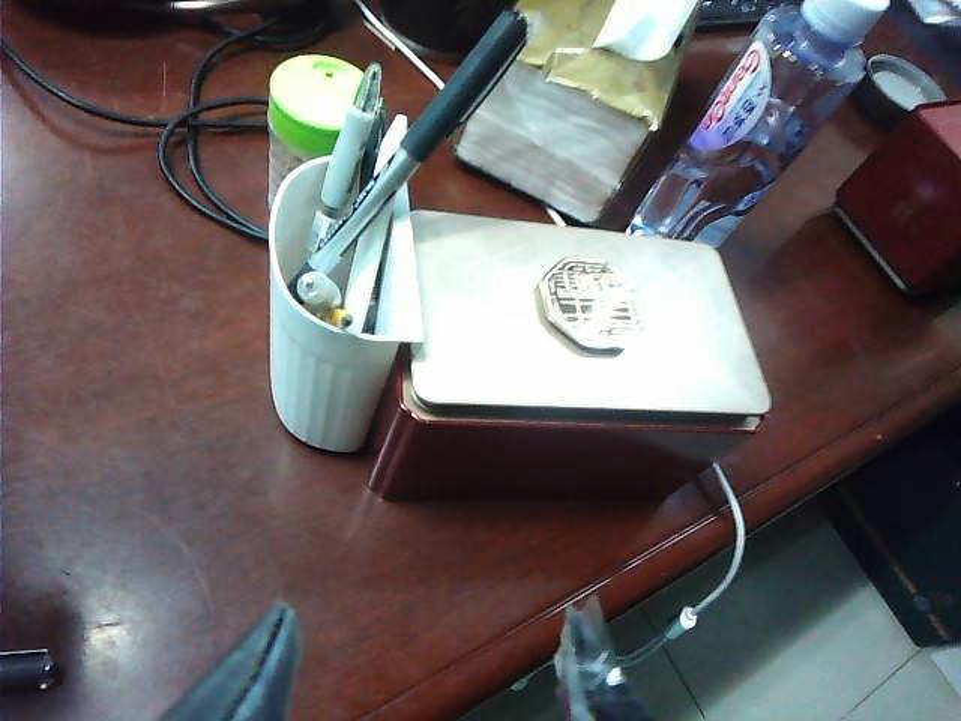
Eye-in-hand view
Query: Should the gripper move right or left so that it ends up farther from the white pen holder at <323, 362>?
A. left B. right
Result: B
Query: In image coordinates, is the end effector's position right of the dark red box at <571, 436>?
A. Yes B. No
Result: B
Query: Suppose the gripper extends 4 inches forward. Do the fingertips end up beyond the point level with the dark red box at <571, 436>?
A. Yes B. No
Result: B
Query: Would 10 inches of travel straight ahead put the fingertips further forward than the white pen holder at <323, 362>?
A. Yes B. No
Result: A
